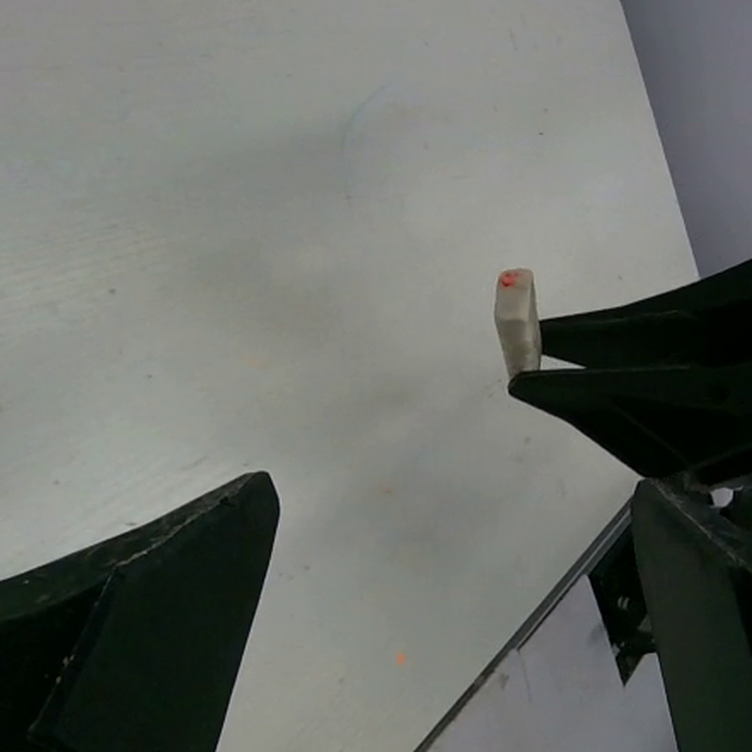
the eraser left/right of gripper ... Right
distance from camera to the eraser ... 9.3 inches
